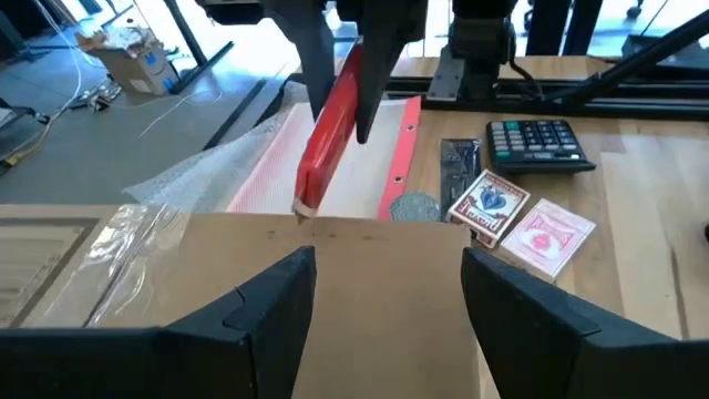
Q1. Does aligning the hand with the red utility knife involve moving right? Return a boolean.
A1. false

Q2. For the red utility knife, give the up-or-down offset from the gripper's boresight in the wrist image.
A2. 3.1cm up

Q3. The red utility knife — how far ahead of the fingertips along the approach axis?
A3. ~6.7cm

